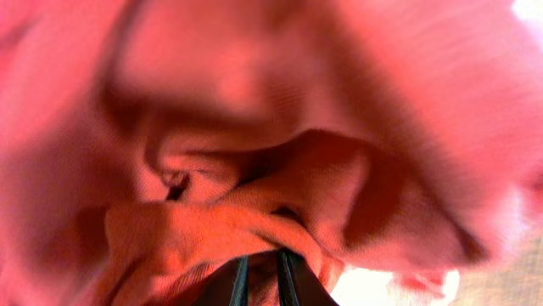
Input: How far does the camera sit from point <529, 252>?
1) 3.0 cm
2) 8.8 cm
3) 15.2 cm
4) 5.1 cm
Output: 3
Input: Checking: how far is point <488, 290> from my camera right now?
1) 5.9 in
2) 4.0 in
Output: 1
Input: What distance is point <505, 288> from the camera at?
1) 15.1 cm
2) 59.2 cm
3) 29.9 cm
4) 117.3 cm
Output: 1
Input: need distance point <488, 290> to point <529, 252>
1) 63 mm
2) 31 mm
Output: 2
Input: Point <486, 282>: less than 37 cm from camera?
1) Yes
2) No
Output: 1
